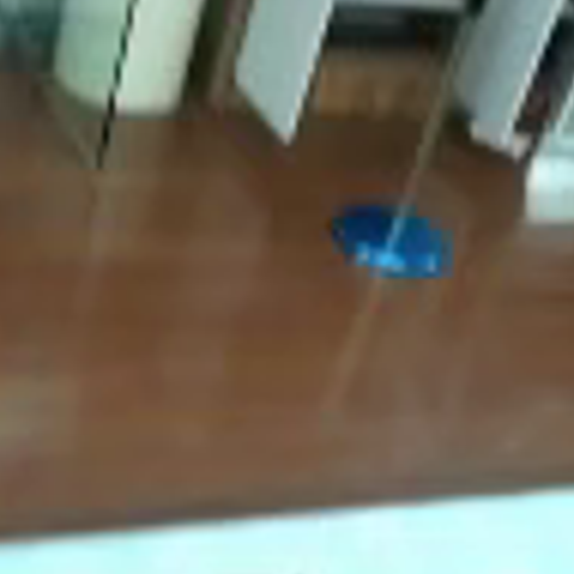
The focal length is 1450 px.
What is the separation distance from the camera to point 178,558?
921 millimetres

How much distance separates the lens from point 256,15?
2.258m

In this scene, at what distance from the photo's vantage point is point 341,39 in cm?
240.9

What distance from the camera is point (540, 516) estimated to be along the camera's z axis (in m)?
1.057

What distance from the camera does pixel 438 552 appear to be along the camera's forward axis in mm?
992

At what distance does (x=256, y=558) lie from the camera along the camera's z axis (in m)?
0.941

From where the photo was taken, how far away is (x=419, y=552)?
3.238 feet

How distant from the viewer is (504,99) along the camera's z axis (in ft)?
8.023

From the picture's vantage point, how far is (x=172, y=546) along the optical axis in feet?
3.049
